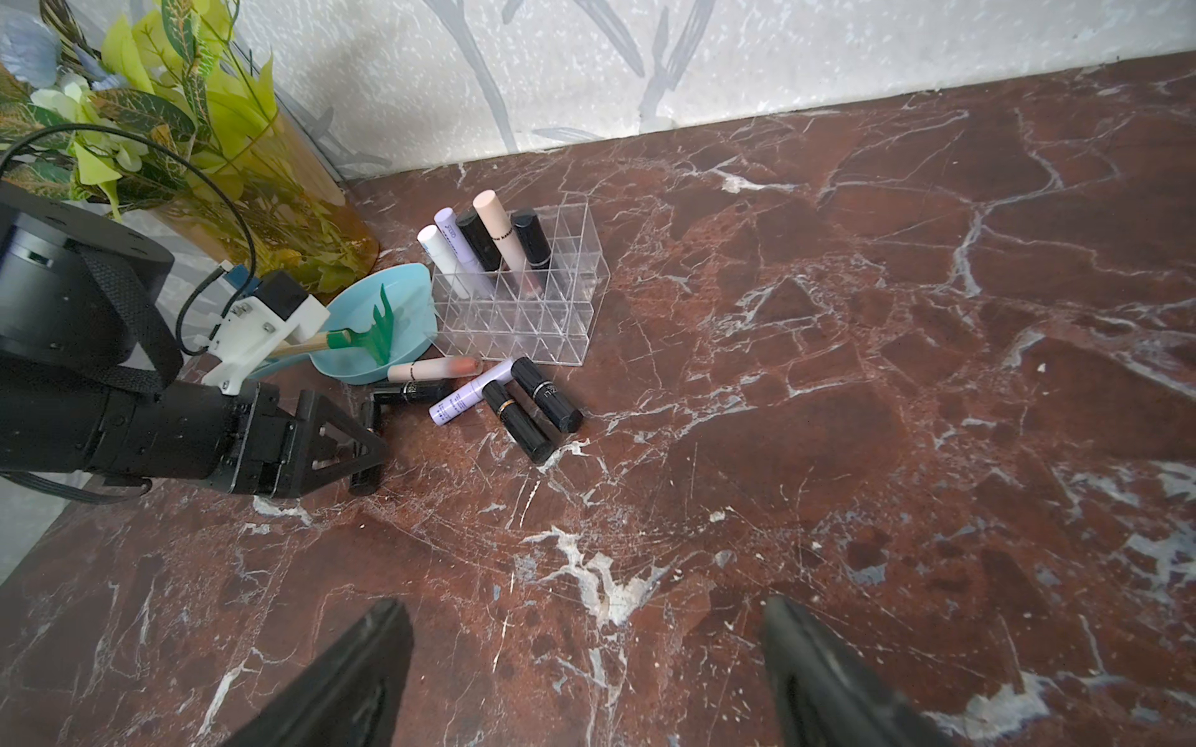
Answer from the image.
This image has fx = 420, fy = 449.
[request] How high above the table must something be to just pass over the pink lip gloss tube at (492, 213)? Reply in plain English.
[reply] Its top is 111 millimeters up.
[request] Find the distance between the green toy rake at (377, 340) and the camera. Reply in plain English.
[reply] 428 millimeters, roughly.
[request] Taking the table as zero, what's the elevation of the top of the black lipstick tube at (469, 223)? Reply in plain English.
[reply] Its top is 98 millimeters up.
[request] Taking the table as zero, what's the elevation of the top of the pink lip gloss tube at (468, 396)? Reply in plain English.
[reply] It reaches 15 millimeters.
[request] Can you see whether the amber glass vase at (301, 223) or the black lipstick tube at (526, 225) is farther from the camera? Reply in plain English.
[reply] That's the amber glass vase.
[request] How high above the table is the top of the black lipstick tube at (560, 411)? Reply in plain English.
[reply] It reaches 20 millimeters.
